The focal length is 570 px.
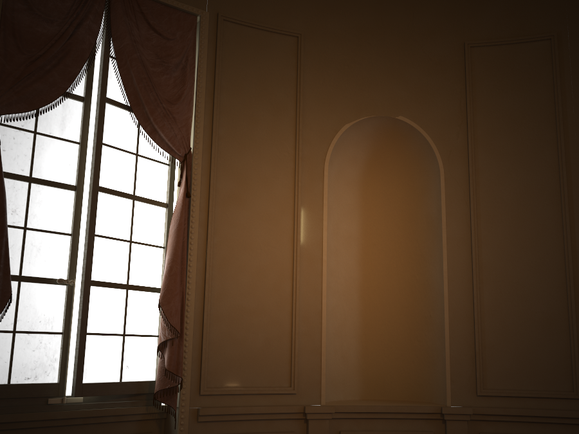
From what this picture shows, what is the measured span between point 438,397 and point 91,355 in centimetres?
252

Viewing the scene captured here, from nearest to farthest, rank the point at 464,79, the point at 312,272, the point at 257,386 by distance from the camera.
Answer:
1. the point at 257,386
2. the point at 312,272
3. the point at 464,79

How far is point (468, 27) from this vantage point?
4.76 m

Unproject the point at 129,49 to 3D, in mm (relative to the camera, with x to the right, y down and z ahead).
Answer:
(-1086, -1135, 3987)

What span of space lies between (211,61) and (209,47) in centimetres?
11

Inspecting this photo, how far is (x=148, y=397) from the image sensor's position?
3865 mm

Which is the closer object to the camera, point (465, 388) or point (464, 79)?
point (465, 388)

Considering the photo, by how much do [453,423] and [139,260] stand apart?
252 cm

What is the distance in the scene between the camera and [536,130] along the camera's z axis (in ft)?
14.5

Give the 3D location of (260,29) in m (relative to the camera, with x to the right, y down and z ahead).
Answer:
(-0.22, -1.46, 4.55)

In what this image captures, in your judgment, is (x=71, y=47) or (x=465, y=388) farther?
(x=465, y=388)

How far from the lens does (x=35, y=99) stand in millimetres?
3526

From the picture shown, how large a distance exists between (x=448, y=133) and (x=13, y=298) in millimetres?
3337

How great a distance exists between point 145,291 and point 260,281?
802 millimetres

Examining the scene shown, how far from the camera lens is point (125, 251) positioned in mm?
3886

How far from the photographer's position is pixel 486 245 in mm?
4324

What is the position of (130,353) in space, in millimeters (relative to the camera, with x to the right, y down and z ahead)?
(-1059, 916, 3801)

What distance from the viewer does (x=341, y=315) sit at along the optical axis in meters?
4.58

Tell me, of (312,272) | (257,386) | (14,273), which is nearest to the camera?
(14,273)

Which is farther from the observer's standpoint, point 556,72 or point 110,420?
point 556,72

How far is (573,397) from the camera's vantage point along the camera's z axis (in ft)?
12.8

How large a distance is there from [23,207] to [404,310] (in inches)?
115

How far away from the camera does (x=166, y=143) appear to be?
404cm
